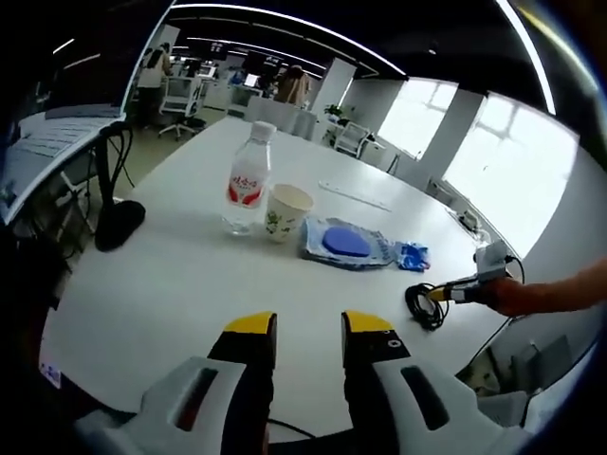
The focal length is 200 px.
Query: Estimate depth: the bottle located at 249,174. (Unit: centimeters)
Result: 24.4cm
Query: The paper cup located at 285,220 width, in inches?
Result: 2.4in
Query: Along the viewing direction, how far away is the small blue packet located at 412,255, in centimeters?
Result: 46.8cm
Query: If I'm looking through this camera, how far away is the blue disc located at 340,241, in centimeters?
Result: 38.1cm
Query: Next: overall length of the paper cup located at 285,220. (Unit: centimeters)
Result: 9.4cm
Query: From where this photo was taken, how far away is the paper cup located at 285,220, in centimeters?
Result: 29.8cm
